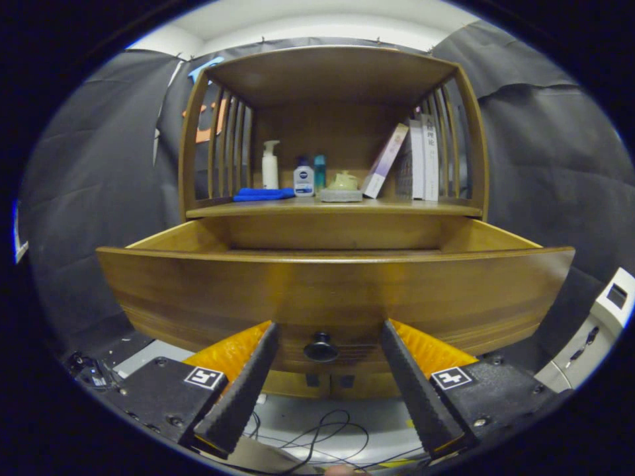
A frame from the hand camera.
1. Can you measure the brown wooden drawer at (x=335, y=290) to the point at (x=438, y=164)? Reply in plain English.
Estimated: 48.5 cm.
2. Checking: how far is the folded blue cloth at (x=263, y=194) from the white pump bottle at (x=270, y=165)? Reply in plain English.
Roughly 11.9 cm in a straight line.
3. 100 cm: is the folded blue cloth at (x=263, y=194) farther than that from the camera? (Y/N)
N
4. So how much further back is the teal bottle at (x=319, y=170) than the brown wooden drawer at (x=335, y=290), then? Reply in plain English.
46.4 cm more distance.
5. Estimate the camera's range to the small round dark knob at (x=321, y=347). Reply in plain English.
It's roughly 13.3 cm from the lens.
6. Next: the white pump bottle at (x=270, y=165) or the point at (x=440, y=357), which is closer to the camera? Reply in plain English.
the point at (x=440, y=357)
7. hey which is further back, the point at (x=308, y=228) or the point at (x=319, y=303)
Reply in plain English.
The point at (x=308, y=228), I'd say.
